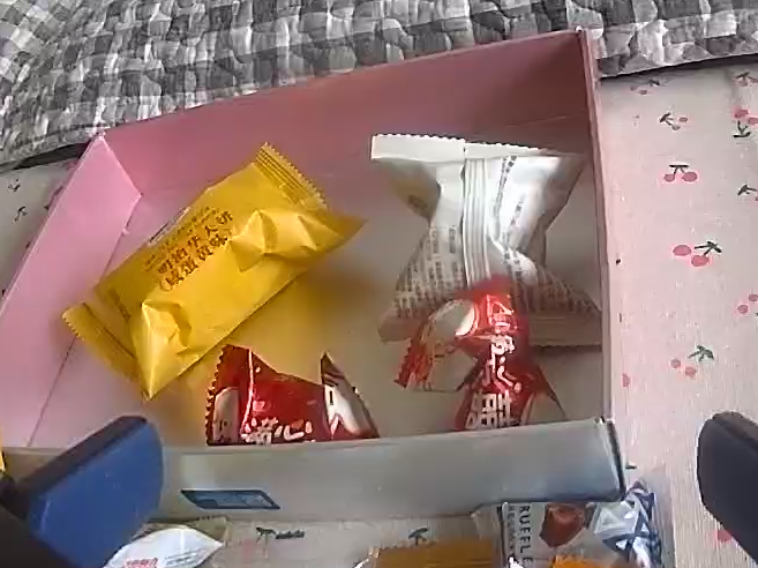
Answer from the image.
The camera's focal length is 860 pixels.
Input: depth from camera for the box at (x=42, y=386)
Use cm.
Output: 34.6 cm
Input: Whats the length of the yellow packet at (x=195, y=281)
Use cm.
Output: 11.2 cm
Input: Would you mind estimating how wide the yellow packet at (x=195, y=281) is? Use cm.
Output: 4.8 cm
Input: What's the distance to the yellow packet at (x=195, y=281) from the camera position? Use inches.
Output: 12.4 in
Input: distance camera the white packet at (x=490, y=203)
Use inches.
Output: 11.3 in
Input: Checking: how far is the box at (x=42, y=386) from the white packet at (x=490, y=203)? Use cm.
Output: 21.4 cm
